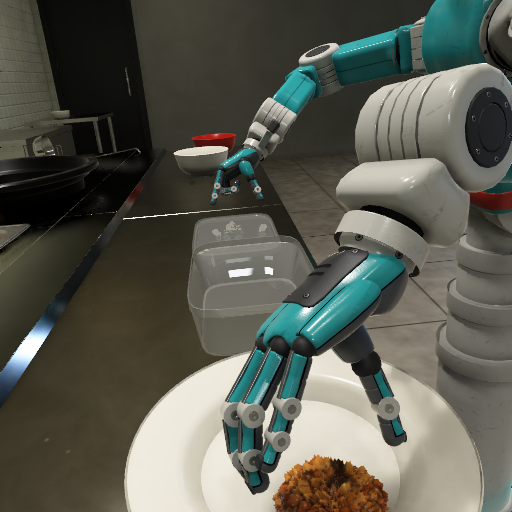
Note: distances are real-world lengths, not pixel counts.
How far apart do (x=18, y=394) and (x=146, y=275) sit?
8.95 inches

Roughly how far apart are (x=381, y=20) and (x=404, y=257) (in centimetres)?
605.7

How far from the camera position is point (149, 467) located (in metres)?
0.252

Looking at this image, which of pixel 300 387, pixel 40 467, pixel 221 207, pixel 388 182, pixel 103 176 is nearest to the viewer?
pixel 300 387

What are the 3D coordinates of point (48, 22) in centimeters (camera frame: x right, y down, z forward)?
(-229.6, -258.3, 512.6)

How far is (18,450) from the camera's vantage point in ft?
0.991

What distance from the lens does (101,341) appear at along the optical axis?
16.71 inches

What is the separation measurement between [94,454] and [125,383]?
7.3 cm

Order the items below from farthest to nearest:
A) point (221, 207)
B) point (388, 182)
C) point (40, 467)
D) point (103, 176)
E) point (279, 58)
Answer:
point (279, 58) → point (103, 176) → point (221, 207) → point (40, 467) → point (388, 182)

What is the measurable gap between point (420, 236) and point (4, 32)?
17.257 ft

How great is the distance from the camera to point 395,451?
10.62 inches

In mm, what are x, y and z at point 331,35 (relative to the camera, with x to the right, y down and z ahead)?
(884, -2583, 5428)

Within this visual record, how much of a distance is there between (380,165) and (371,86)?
5.966m

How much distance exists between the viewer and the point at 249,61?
5452 millimetres

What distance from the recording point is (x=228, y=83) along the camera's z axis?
5519 mm

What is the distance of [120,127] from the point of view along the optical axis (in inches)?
220.13

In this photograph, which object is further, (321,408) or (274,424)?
(321,408)

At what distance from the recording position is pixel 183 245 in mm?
658

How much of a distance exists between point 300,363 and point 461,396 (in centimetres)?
73.0

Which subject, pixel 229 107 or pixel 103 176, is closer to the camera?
pixel 103 176

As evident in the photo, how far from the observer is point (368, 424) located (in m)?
0.293

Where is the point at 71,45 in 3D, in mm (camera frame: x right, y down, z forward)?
(-2085, -2379, 5236)

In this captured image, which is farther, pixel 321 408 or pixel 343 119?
pixel 343 119
